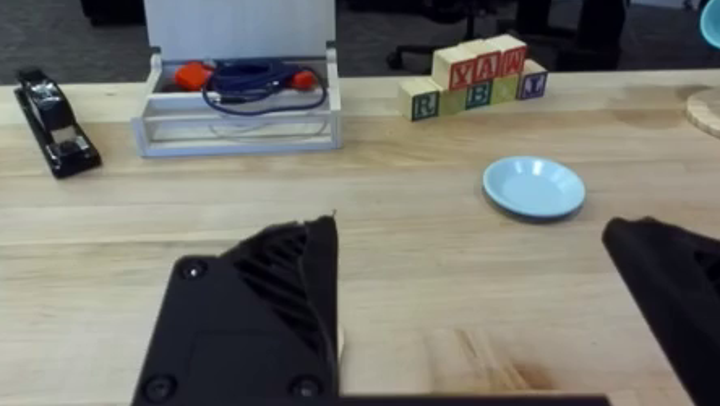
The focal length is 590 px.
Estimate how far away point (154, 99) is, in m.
0.541
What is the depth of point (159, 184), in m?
0.504
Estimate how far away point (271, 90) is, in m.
0.540
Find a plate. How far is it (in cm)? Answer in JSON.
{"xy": [532, 184], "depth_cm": 48.8}
